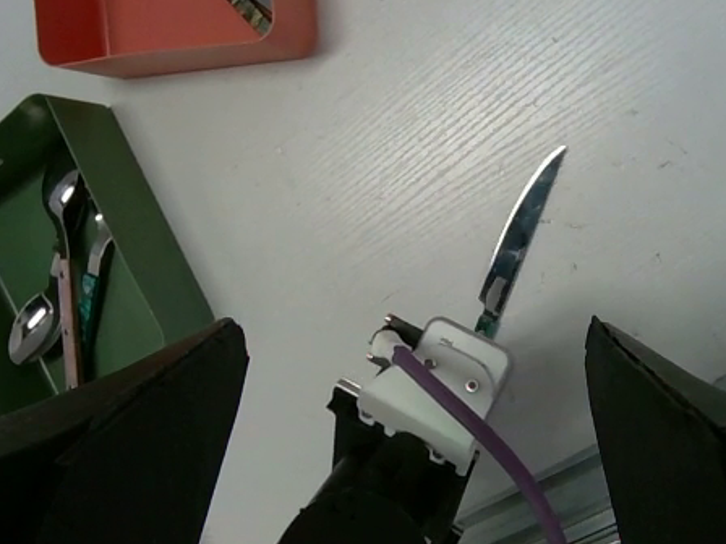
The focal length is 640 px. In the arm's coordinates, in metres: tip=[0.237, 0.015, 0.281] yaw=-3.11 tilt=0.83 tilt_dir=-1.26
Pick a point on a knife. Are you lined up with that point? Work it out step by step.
Knife: pixel (511, 251)
Where the gripper would land if it went straight down: (556, 252)
Gap right in the picture ~ -0.030 m
Gap up in the picture ~ 0.000 m
Picture right, in the arm's axes = (cos(yaw), sin(yaw)) = (cos(-3.11), sin(-3.11)) = (-1.000, -0.032)
Picture up, in the arm's axes = (-sin(yaw), cos(yaw)) = (0.032, -1.000)
Move = gap right * picture right + gap up * picture up = -0.030 * (-1.000, -0.032) + 0.000 * (0.032, -1.000) = (0.030, 0.001) m
New position = tip + move = (0.237, 0.015) + (0.030, 0.001) = (0.267, 0.016) m
Length of the move = sqrt(0.030**2 + 0.001**2) = 0.030 m
Lined up (within 0.02 m)? 0.030 >= 0.02, so no
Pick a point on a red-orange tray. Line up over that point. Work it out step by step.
Red-orange tray: pixel (125, 8)
Where the gripper would land if it went straight down: (556, 252)
Gap right in the picture ~ -0.323 m
Gap up in the picture ~ 0.175 m
Picture right, in the arm's axes = (cos(yaw), sin(yaw)) = (cos(-3.11), sin(-3.11)) = (-1.000, -0.032)
Picture up, in the arm's axes = (-sin(yaw), cos(yaw)) = (0.032, -1.000)
Move = gap right * picture right + gap up * picture up = -0.323 * (-1.000, -0.032) + 0.175 * (0.032, -1.000) = (0.329, -0.165) m
New position = tip + move = (0.237, 0.015) + (0.329, -0.165) = (0.566, -0.150) m
Length of the move = sqrt(0.329**2 + (-0.165)**2) = 0.368 m
Lined up to begin with (within 0.02 m)? 0.368 >= 0.02, so no
